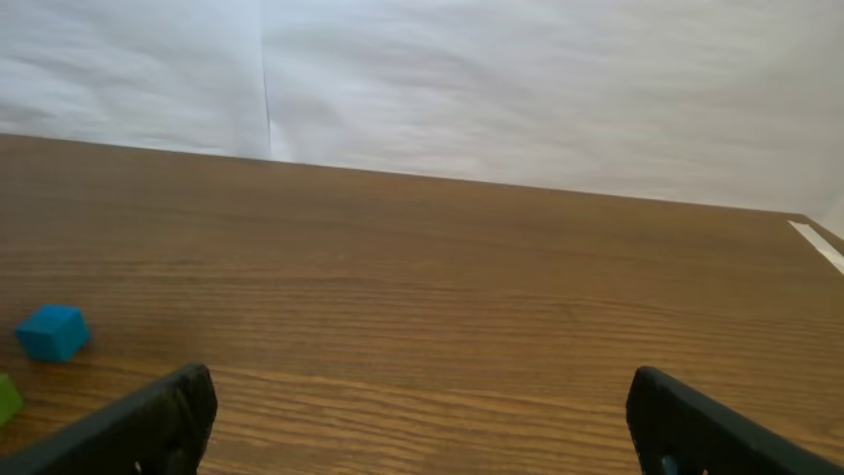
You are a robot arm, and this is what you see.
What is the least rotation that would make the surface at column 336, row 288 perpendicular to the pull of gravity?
0 degrees
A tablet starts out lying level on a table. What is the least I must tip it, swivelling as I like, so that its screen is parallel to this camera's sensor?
59 degrees
